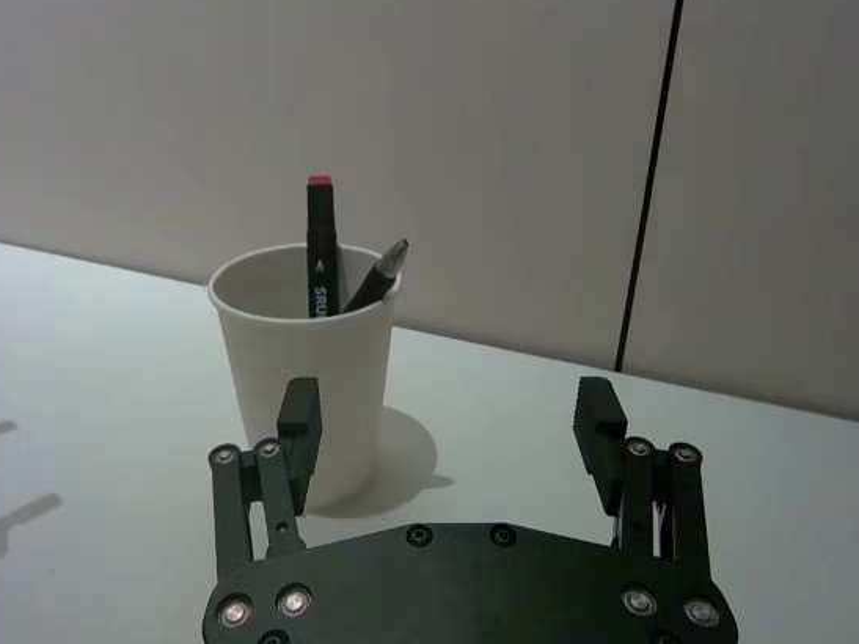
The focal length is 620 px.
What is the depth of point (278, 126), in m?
0.457
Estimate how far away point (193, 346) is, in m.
0.446
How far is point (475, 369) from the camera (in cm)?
42.5
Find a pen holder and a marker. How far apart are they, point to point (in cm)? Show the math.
Pen holder: pixel (258, 291), depth ≈ 31.5 cm
Marker: pixel (380, 278), depth ≈ 26.6 cm
Gap across the image ≈ 6.5 cm
Depth gap = 31.5 - 26.6 = 4.9 cm
Straight-line distance = √(gap across the image² + depth gap²) = √(6.5² + 4.9²) = 8.1 cm
